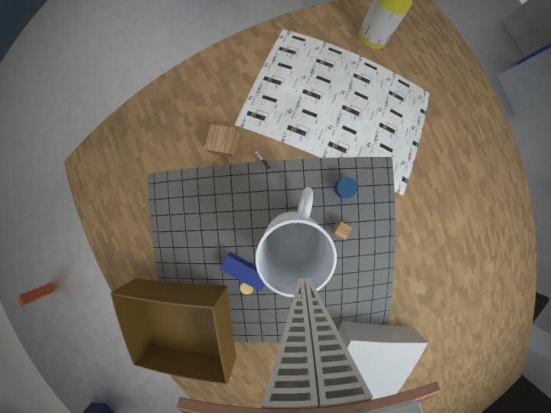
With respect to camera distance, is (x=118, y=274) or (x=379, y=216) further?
(x=118, y=274)

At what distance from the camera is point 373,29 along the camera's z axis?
0.903 ft

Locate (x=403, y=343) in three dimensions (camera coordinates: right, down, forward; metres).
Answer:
(0.211, 0.227, 0.288)

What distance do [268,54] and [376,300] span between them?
0.464 metres

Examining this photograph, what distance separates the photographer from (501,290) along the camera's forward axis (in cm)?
33.5

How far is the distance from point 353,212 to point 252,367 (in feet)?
1.139

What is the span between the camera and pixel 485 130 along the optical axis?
0.320 metres

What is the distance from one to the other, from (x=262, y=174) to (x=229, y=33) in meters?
1.268

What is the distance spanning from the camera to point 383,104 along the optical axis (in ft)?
1.082

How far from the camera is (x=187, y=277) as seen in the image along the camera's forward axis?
359mm

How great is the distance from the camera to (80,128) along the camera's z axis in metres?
1.158

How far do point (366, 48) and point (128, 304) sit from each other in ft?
2.081

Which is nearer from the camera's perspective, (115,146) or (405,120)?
(405,120)

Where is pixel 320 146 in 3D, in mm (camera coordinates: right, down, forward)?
(69, -92, 339)

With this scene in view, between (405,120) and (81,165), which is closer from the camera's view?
(405,120)

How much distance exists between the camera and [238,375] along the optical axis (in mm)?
368

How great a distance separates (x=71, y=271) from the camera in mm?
1222
